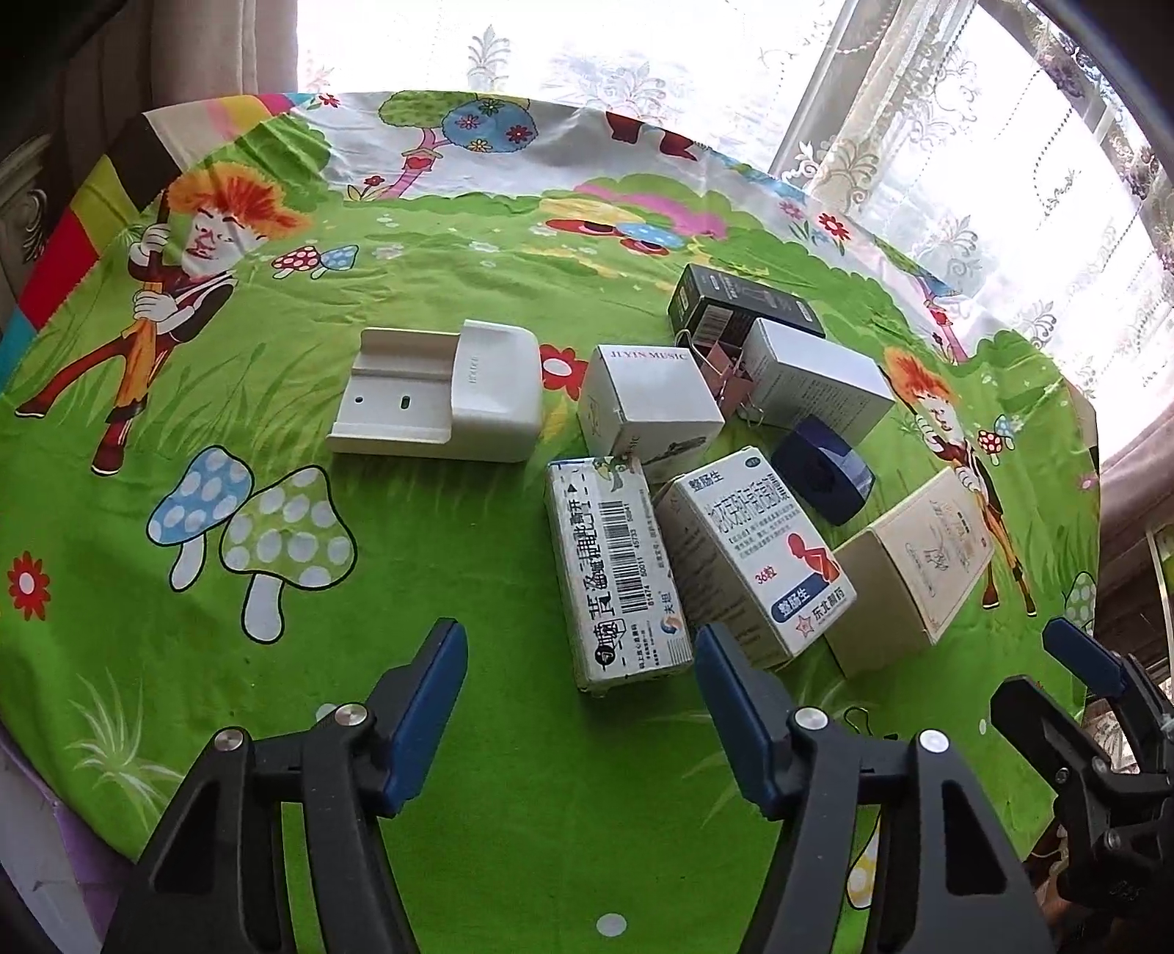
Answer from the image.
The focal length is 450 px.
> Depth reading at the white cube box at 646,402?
roughly 150 millimeters
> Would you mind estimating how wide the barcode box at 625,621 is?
roughly 34 millimeters
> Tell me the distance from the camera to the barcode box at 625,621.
roughly 127 millimeters
